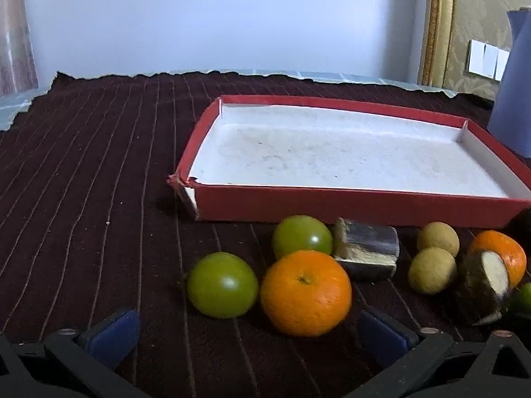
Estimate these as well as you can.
To get to the blue kettle, what vertical direction in the photo does the green tomato at (221, 283) need to move in?
Answer: Up
in the image, relative to the blue kettle, is the green tomato at (221, 283) left or right?
Answer: Left
Which direction, right or left, gets the blue kettle over to the round orange at (304, 290)?
Answer: Left
Can you tell me if the green tomato at (221, 283) is narrow enough for a gripper that opens to 20 mm?
Answer: No
